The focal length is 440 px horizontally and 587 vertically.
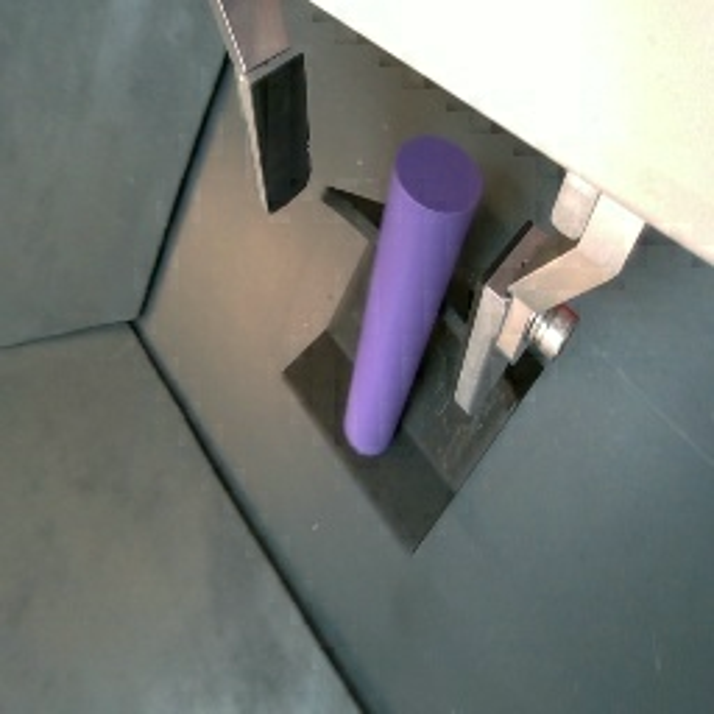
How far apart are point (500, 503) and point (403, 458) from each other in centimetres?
6.1

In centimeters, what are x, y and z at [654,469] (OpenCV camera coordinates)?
(15.5, 4.3, 21.9)

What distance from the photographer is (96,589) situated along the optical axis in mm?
343

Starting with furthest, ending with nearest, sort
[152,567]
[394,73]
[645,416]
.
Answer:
[152,567], [394,73], [645,416]

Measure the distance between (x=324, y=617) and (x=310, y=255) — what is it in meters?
0.210

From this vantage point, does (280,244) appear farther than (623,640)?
Yes

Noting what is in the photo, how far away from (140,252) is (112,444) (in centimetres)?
13.1

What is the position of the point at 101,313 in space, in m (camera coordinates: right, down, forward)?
(-0.236, -0.031, 0.413)

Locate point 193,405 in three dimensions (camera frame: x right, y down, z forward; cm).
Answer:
(-14.1, 3.3, 39.5)

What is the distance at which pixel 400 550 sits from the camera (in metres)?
0.299

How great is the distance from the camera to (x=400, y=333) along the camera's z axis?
191 mm

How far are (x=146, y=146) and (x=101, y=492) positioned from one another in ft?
0.727

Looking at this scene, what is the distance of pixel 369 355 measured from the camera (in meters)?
0.213

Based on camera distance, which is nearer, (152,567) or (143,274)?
(152,567)

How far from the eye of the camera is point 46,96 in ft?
1.089

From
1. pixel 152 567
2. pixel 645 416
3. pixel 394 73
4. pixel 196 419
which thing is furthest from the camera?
pixel 196 419

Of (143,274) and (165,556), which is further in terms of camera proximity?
(143,274)

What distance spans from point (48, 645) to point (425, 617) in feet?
0.939

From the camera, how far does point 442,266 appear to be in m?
0.165

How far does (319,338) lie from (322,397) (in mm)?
34

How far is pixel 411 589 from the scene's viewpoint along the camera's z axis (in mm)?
297

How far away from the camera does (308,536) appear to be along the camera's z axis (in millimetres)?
340

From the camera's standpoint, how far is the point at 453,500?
0.905 feet
